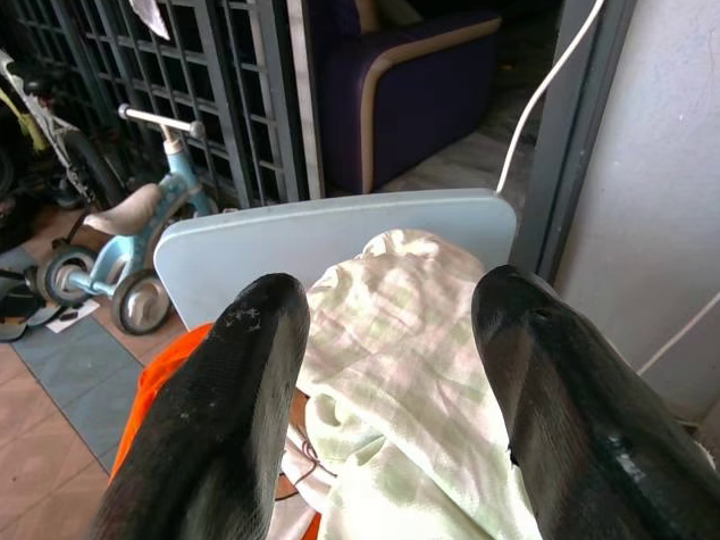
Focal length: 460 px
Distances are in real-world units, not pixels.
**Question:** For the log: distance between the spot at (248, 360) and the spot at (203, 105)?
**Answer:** 1.31m

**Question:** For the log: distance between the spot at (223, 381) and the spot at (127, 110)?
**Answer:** 1.37m

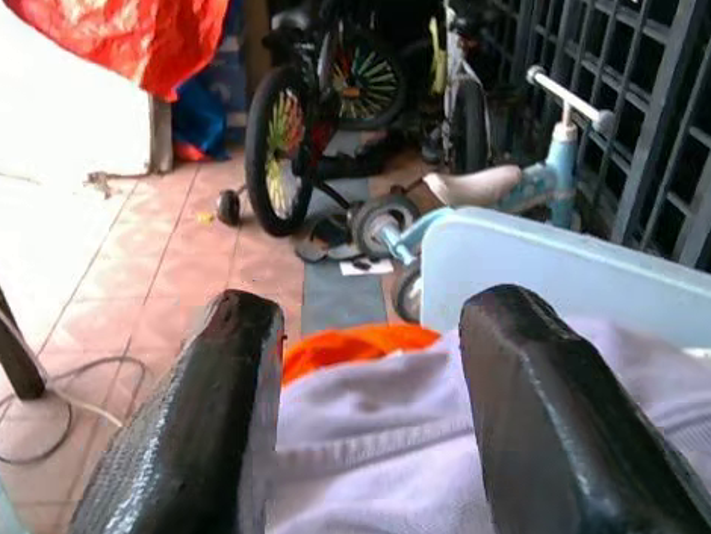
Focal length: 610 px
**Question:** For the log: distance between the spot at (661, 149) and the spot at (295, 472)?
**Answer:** 1.13m

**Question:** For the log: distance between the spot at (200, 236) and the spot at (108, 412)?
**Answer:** 0.56m

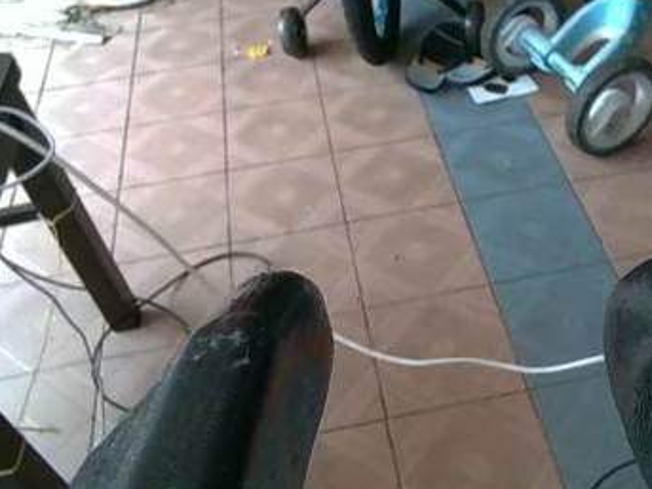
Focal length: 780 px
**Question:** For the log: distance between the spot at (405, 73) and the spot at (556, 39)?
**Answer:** 0.29m

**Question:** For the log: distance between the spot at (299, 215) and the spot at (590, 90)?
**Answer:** 0.47m

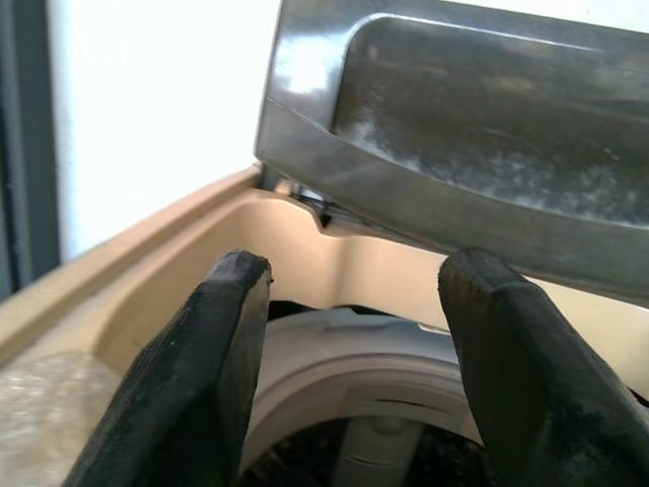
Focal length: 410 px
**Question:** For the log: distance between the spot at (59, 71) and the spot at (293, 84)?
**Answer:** 0.38m

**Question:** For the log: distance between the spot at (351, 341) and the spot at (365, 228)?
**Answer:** 0.12m

